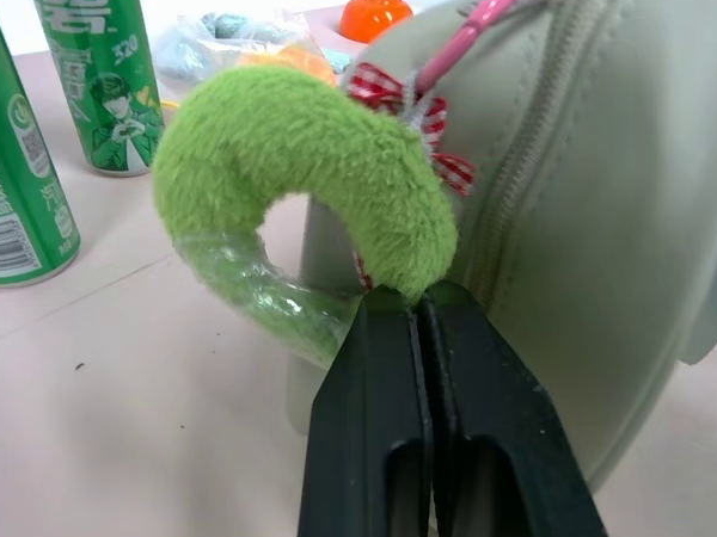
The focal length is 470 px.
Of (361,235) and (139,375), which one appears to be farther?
(139,375)

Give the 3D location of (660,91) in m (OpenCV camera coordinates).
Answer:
(0.051, -0.030, 0.078)

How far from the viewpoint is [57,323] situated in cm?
22.3

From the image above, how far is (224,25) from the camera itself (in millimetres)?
444

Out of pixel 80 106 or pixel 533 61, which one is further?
pixel 80 106

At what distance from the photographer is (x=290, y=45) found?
0.414m

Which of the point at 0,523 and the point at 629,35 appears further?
the point at 0,523

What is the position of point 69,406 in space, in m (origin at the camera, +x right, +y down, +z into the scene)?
(-0.116, 0.056, 0.191)

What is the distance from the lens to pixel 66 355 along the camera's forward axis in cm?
21.0

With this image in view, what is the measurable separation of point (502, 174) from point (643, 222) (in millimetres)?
26

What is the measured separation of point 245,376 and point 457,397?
0.159 meters

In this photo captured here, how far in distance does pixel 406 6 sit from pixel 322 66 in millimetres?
279

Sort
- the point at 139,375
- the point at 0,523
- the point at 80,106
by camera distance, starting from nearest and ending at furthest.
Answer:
1. the point at 0,523
2. the point at 139,375
3. the point at 80,106

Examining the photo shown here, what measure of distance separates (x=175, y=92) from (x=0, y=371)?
0.268 meters

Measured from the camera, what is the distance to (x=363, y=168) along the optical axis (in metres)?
0.083

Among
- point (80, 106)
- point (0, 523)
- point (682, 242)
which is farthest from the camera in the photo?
point (80, 106)

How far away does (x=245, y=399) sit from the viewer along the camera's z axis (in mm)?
197

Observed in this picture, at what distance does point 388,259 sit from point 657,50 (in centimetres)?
5.8

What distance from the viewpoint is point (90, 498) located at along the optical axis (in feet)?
0.539

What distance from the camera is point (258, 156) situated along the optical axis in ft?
0.280

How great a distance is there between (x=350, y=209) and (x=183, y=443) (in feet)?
0.453

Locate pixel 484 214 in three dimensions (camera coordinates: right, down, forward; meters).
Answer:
(0.026, -0.011, 0.095)

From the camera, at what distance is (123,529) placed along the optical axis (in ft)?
0.517
